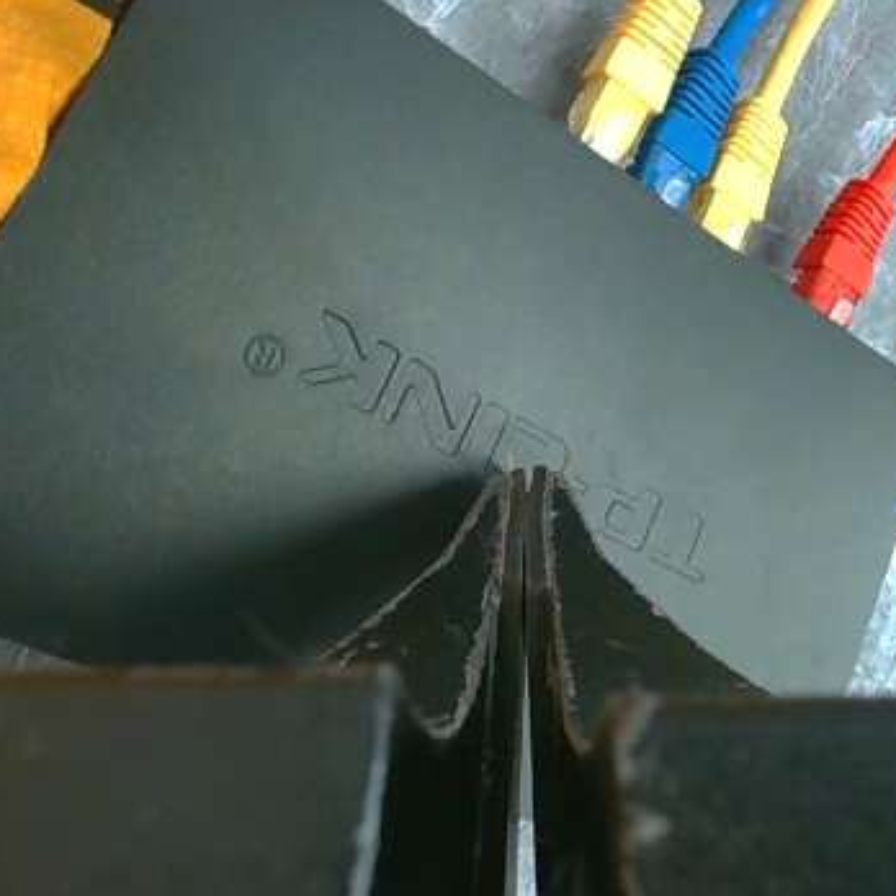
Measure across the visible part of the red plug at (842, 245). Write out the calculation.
Real size ~ 1.4 cm
Edges: (817, 230), (874, 265)
Apparent size = sqrt((874 - 817)**2 + (265 - 230)**2) = 67 px
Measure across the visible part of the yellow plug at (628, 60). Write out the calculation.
Real size ~ 1.4 cm
Edges: (603, 42), (670, 89)
Apparent size = sqrt((670 - 603)**2 + (89 - 42)**2) = 82 px
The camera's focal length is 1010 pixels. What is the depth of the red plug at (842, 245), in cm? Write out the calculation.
Depth = focal length * real size / apparent size = 1010 * 1.4 / 67 = 21.1 cm
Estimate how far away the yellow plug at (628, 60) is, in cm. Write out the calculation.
Depth = focal length * real size / apparent size = 1010 * 1.4 / 82 = 17.2 cm
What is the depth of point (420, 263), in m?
0.148
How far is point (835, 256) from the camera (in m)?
0.195
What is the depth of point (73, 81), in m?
0.125
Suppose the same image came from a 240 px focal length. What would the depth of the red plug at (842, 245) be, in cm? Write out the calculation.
Depth = focal length * real size / apparent size = 240 * 1.4 / 67 = 5.0 cm
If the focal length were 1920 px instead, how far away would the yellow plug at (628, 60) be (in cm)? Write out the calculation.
Depth = focal length * real size / apparent size = 1920 * 1.4 / 82 = 32.8 cm
